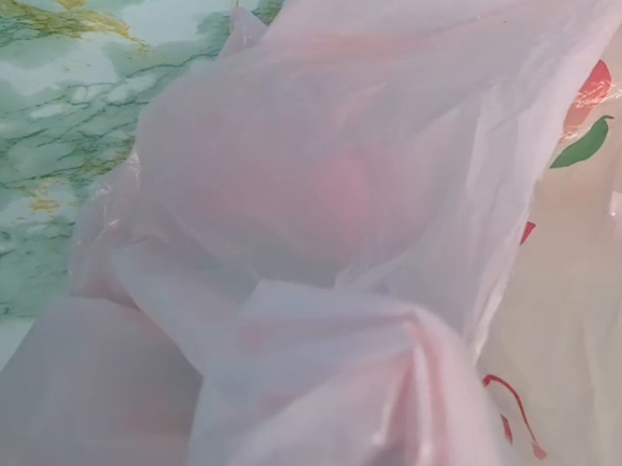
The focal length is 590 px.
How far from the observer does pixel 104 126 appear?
39.7cm

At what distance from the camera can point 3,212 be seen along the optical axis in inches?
14.67

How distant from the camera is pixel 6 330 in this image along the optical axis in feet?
1.146

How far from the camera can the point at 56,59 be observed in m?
0.414

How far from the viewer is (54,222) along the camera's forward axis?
37.3 centimetres

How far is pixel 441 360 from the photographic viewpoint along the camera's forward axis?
82 mm

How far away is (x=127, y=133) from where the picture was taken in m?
0.395

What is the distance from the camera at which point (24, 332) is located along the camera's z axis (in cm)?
34.9

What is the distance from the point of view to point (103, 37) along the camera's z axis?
0.423 metres
